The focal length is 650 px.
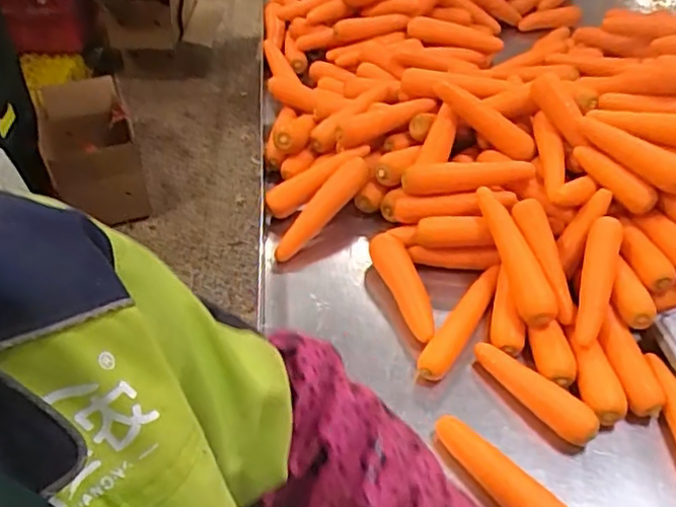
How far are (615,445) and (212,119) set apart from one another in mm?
2074

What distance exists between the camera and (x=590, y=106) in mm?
869

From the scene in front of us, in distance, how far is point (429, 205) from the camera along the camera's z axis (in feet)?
2.790

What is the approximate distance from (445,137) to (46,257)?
75.4 centimetres

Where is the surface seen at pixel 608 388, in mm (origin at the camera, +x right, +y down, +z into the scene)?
(287, 144, 673)

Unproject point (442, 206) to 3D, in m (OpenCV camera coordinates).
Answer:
(0.137, -0.062, 0.843)

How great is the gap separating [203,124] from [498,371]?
198.5 centimetres

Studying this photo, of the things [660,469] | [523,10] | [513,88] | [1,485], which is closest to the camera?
[1,485]

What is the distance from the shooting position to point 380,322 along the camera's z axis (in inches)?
31.33

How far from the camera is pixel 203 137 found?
7.932 ft

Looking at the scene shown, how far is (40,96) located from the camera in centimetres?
228.1

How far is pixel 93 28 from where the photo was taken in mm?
2486

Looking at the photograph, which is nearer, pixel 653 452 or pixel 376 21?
pixel 653 452

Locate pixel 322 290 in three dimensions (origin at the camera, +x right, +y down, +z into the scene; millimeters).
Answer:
(-19, 48, 846)

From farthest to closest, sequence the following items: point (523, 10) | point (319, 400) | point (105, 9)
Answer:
point (105, 9) → point (523, 10) → point (319, 400)

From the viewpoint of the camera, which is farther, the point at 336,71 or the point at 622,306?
the point at 336,71

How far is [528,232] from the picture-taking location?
782 mm

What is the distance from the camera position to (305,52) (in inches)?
47.74

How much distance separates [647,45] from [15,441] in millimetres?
1023

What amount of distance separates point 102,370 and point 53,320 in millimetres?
24

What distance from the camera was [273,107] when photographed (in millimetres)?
1112

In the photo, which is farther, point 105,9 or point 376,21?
point 105,9
